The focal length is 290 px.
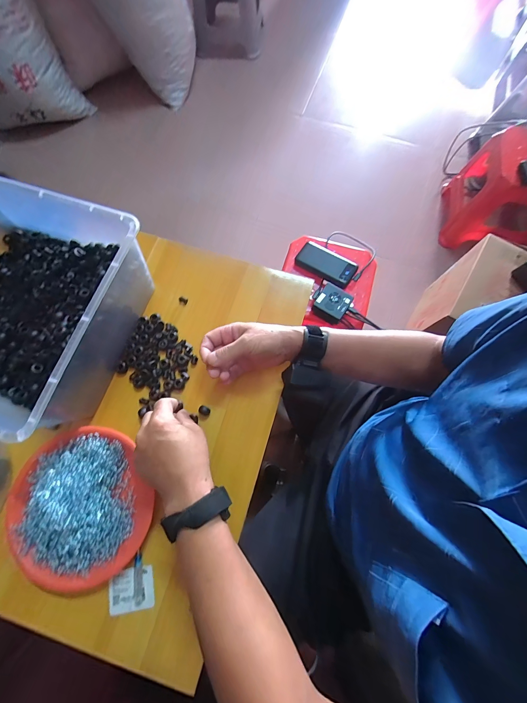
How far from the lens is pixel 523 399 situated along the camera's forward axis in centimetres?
21.9

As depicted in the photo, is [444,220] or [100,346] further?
[444,220]

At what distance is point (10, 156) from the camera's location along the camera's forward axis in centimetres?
107.5

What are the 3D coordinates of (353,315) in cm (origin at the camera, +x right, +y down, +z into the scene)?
(22.4, -9.0, 71.6)

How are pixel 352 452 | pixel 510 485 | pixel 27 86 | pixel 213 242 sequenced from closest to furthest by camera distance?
1. pixel 510 485
2. pixel 352 452
3. pixel 27 86
4. pixel 213 242

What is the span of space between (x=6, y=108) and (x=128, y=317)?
120.6 centimetres

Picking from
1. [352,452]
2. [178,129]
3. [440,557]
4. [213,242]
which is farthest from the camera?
[213,242]

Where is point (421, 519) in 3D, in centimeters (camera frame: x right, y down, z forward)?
(14.3, 15.3, 26.2)

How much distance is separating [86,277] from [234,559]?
1.430ft

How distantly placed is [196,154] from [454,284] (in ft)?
4.270

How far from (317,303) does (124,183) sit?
1.227 metres

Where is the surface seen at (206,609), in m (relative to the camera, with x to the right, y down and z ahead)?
(-0.053, 0.241, 0.271)

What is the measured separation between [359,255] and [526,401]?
2.037 ft

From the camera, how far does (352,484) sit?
0.397 m

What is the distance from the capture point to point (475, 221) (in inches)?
36.87

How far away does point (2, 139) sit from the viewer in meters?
1.044

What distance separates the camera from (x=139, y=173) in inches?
53.55

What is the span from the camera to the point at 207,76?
111.3 centimetres

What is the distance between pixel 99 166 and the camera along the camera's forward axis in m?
1.277

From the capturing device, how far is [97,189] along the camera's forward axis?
1313mm

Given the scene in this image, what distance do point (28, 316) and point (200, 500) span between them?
394mm

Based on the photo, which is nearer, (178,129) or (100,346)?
(100,346)

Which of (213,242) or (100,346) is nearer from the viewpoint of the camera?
(100,346)
